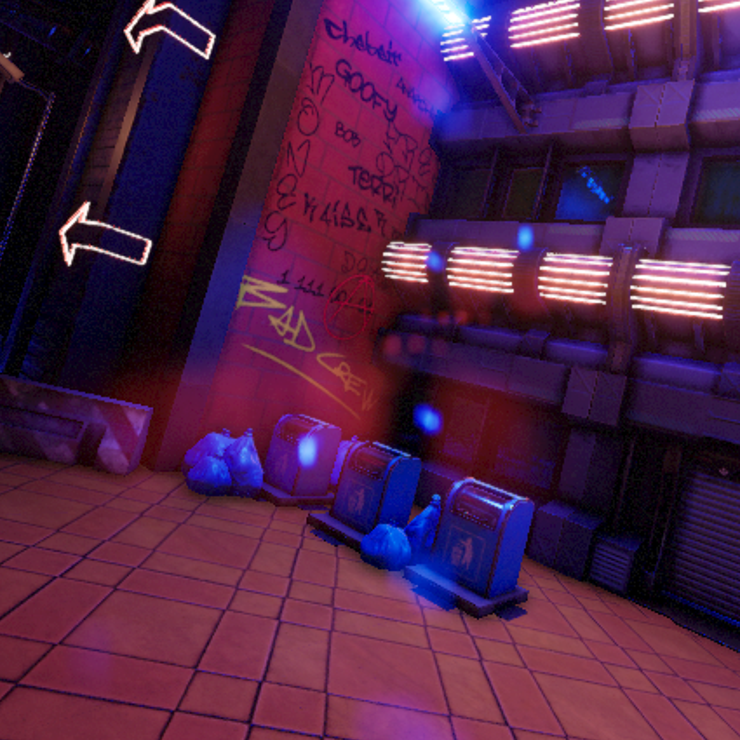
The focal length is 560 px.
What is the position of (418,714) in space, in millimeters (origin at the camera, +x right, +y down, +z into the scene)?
(364, 2359, 4015)

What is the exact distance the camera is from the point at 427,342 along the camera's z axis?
1055 cm

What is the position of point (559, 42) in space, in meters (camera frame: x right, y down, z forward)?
(3.44, -5.92, 9.32)

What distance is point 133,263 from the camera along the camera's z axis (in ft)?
32.2

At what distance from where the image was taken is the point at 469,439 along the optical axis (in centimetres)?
1042

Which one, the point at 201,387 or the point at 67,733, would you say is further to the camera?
the point at 201,387

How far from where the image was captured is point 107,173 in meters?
9.59

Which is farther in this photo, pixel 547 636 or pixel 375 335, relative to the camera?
pixel 375 335

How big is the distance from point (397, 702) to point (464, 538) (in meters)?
2.47

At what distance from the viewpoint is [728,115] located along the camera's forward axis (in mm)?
7448

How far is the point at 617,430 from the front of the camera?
315 inches

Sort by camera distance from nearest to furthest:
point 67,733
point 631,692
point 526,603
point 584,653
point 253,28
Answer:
point 67,733, point 631,692, point 584,653, point 526,603, point 253,28

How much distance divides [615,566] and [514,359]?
3.47 m

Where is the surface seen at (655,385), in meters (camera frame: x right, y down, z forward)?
(4.13, 0.22, 7.65)

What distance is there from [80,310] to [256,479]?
413cm

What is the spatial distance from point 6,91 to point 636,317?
16.7m

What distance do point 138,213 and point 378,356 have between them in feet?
16.3

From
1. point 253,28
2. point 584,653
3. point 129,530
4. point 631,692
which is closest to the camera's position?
point 631,692

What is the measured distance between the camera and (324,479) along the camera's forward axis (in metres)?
8.76

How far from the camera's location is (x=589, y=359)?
8.65 metres

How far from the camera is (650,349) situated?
807cm

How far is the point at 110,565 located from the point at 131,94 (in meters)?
8.49

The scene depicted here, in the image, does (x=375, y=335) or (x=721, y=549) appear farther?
(x=375, y=335)
